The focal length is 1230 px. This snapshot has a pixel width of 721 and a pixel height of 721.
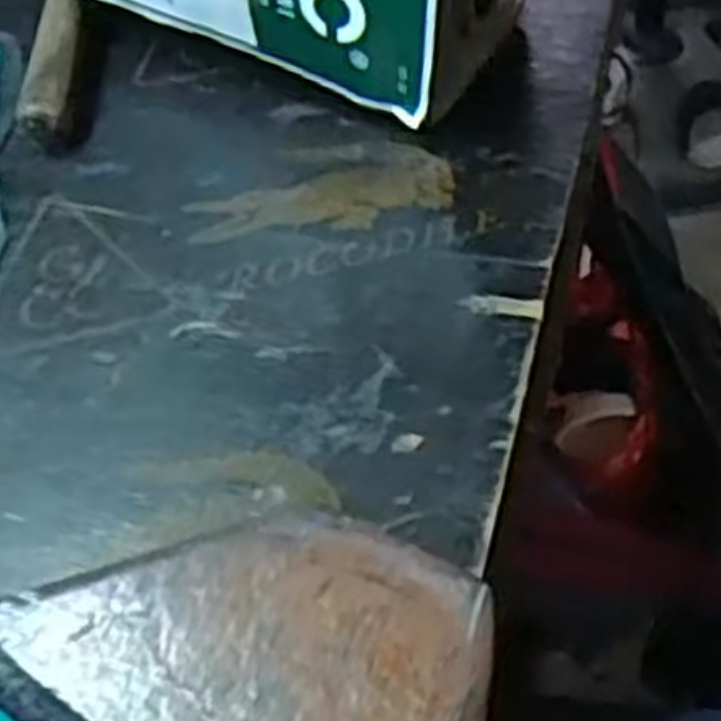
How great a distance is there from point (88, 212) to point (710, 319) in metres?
0.569

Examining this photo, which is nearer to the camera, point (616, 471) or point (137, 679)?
point (137, 679)

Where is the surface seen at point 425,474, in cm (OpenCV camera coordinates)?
(2.2, 3.8, 40.4)

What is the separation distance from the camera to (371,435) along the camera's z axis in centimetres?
41.9

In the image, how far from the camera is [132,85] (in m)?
0.565

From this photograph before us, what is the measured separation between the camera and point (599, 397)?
0.758 metres

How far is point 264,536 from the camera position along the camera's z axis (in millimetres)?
372

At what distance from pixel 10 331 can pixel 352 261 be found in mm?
129

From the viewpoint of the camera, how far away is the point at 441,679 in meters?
0.333

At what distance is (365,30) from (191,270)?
11.9 centimetres

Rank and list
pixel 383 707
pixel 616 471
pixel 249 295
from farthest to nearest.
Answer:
1. pixel 616 471
2. pixel 249 295
3. pixel 383 707

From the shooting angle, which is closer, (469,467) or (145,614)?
(145,614)

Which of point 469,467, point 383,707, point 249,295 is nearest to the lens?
point 383,707

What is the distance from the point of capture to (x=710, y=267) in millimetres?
1413

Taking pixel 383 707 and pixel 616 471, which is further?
pixel 616 471

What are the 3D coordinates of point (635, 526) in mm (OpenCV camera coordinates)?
(170, 103, 745)

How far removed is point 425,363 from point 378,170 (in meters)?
0.110

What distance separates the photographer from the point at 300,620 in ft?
1.152

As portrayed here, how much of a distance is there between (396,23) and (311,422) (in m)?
0.169

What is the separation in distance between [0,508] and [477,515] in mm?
156

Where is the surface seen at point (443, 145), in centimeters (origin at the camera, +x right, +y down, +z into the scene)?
(3.5, -9.0, 51.3)

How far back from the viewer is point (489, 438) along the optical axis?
1.345ft

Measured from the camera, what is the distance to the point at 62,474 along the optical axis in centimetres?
42.1
